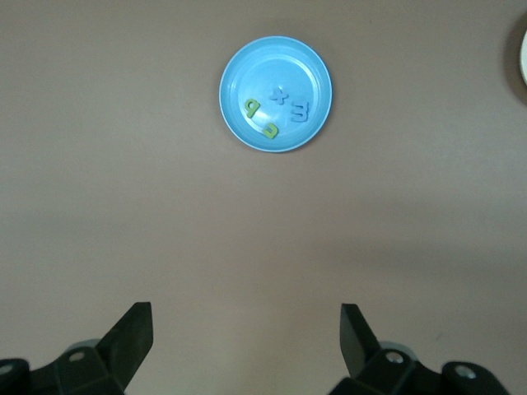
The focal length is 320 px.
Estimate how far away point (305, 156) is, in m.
0.596
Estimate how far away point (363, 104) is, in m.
0.575
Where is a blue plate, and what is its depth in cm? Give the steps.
Pixel: (255, 69)
Edges: (275, 36), (275, 152)
Apparent size = 152 - 36 = 116 px
Physical size ≈ 20.0 cm
Depth = focal length * physical size / apparent size = 320 * 20.0 / 116 = 55.2 cm
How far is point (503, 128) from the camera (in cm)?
56.1
